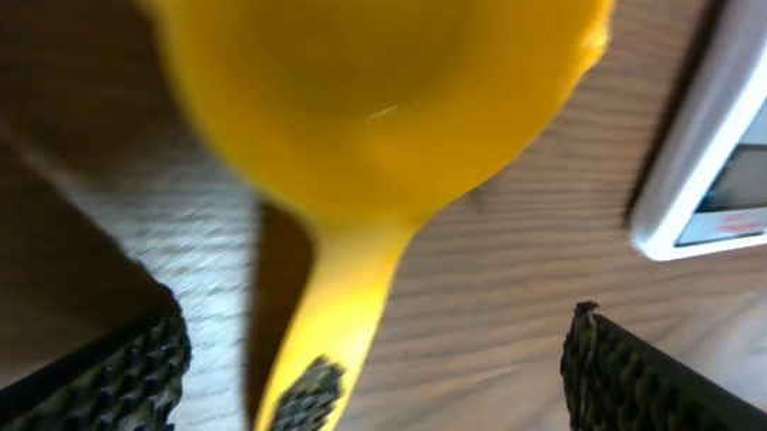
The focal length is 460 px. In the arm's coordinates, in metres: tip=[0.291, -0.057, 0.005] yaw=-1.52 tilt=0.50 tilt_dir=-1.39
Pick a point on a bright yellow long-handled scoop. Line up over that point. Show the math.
Bright yellow long-handled scoop: pixel (382, 44)
Spot straight below the gripper: (371, 335)
Gap right in the image ≈ 0.006 m
Gap up in the image ≈ 0.058 m
Image right, in the arm's axes = (cos(yaw), sin(yaw)) = (cos(-1.52), sin(-1.52)) = (0.051, -0.999)
Image up, in the arm's axes = (-sin(yaw), cos(yaw)) = (0.999, 0.051)
Move = gap right × image right + gap up × image up = 0.006 × (0.051, -0.999) + 0.058 × (0.999, 0.051) = (0.058, -0.003) m
Goal = tip + move = (0.291, -0.057) + (0.058, -0.003) = (0.349, -0.060) m
Distance to move = √(0.058² + (-0.003)²) = 0.058 m
Lined up before the move (within 0.02 m)? 0.058 ≥ 0.02, so no
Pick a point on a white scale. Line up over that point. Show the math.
White scale: pixel (736, 189)
Spot straight below the gripper: (371, 335)
Gap right in the image ≈ 0.132 m
Gap up in the image ≈ 0.007 m
Image right, in the arm's axes = (cos(yaw), sin(yaw)) = (cos(-1.52), sin(-1.52)) = (0.051, -0.999)
Image up, in the arm's axes = (-sin(yaw), cos(yaw)) = (0.999, 0.051)
Move = gap right × image right + gap up × image up = 0.132 × (0.051, -0.999) + 0.007 × (0.999, 0.051) = (0.014, -0.132) m
Goal = tip + move = (0.291, -0.057) + (0.014, -0.132) = (0.305, -0.189) m
Distance to move = √(0.014² + (-0.132)²) = 0.133 m
Lined up before the move (within 0.02 m)? 0.133 ≥ 0.02, so no
